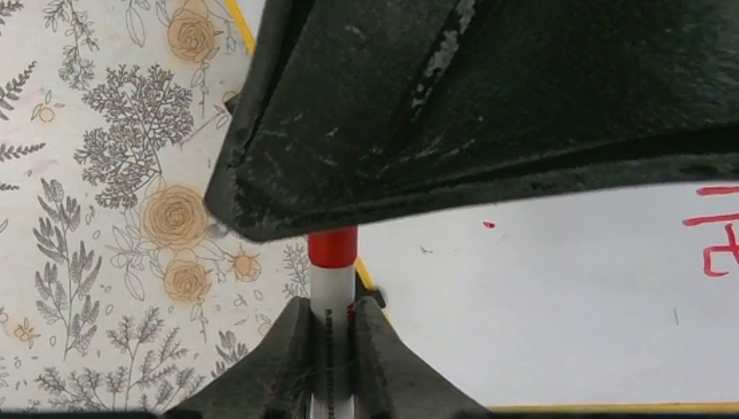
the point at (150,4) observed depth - 0.315 metres
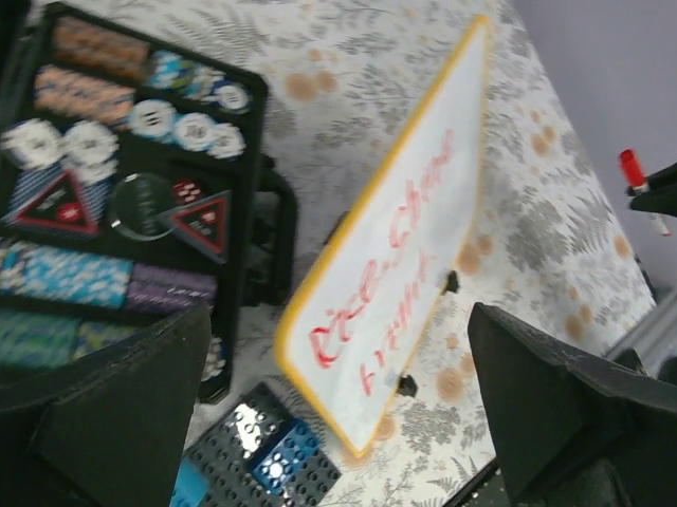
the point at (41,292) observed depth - 0.339 metres
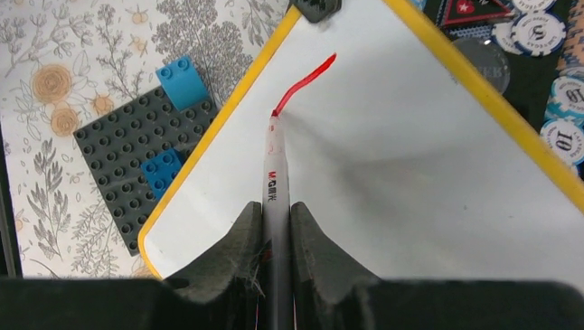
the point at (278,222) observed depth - 0.129 metres
